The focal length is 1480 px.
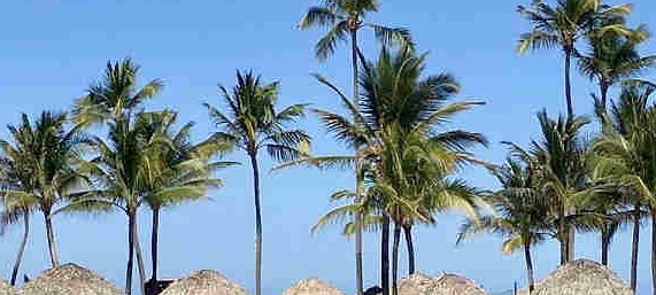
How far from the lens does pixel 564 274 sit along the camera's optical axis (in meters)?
37.3

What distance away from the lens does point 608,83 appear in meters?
47.5

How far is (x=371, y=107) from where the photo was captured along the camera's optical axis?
40.9m

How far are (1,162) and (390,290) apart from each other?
15.3 m

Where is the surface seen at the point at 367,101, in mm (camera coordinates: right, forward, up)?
(1080, 40987, 1266)

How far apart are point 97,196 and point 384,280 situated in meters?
9.28

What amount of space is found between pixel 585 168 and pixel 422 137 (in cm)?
572

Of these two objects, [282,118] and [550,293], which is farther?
[282,118]

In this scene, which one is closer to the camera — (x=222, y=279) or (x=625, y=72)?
(x=222, y=279)

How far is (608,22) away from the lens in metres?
47.0

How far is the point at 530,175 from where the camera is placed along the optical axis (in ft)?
157

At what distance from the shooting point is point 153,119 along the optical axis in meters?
47.9

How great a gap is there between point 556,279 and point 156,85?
1690 centimetres

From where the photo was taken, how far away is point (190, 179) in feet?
153

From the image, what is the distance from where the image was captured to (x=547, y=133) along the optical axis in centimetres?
4357

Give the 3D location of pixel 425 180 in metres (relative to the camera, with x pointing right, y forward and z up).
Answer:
(2.61, 39.56, -0.89)

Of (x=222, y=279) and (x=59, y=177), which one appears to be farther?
(x=59, y=177)

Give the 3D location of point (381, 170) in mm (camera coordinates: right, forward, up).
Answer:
(1464, 40212, -622)

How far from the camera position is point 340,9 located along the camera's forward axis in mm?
43628

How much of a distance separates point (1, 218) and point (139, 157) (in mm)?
10668

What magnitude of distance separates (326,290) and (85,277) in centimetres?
1289
